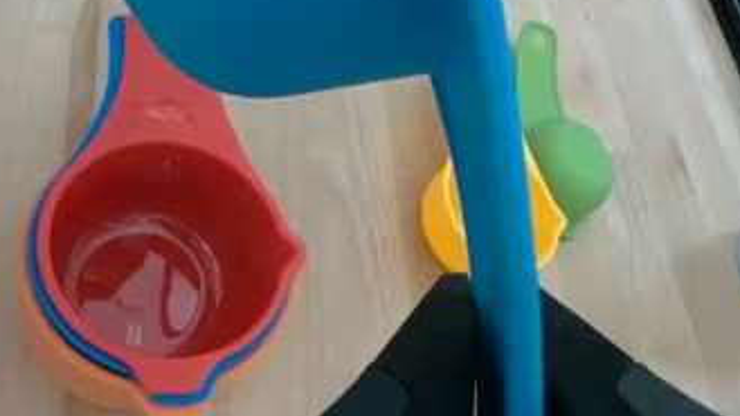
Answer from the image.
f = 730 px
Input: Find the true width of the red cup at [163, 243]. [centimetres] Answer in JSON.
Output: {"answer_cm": 7.8}
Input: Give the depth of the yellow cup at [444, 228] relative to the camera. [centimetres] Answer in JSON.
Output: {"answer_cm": 32.6}
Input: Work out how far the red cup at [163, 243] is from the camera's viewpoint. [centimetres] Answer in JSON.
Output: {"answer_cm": 26.8}
